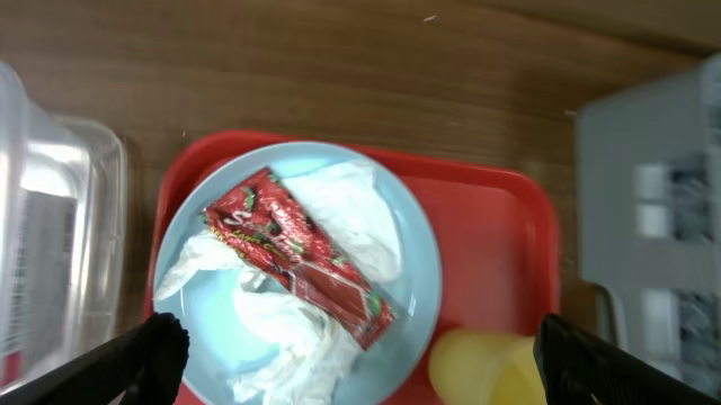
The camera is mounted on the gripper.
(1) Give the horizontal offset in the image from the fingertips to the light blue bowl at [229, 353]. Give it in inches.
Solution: 3.4 to the left
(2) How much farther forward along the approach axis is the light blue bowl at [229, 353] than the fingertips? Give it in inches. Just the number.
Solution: 3.9
